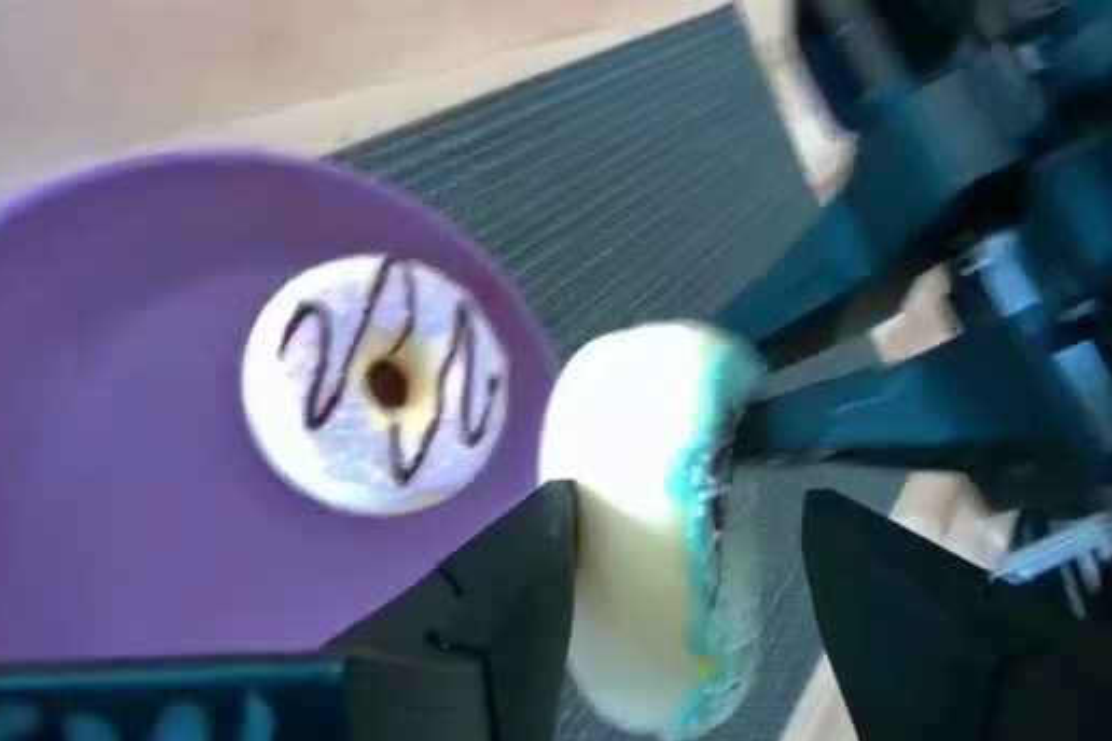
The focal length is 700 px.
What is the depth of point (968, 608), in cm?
6.9
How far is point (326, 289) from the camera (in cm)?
20.4
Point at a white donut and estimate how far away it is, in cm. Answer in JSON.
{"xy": [660, 384], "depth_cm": 11.3}
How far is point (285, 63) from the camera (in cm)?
24.1
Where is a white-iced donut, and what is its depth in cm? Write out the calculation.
Pixel: (378, 362)
Opposite edges: (242, 385), (507, 385)
Apparent size = 507 − 242 = 265 px
Real size ≈ 8.2 cm
Depth = focal length × real size / apparent size = 700 × 8.2 / 265 = 21.7 cm
